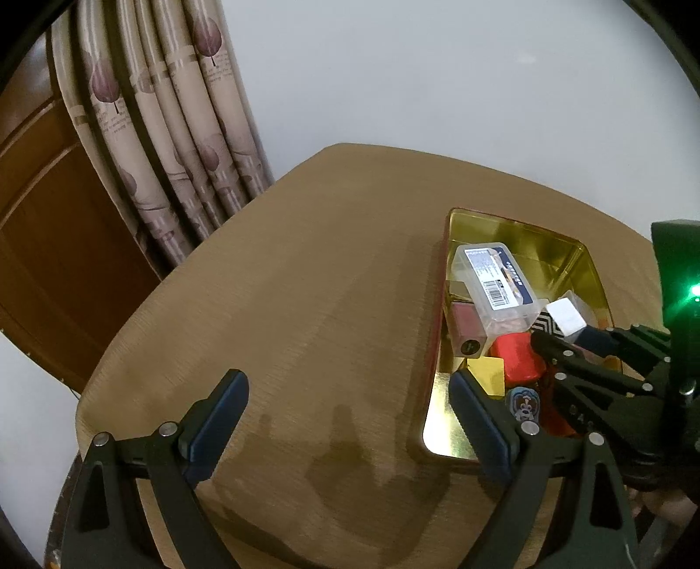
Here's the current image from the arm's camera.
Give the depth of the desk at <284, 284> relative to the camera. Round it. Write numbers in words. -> twenty-eight centimetres
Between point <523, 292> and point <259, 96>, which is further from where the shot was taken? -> point <259, 96>
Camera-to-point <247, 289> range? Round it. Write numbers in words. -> twenty-eight centimetres
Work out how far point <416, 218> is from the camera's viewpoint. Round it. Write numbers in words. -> thirty-three centimetres
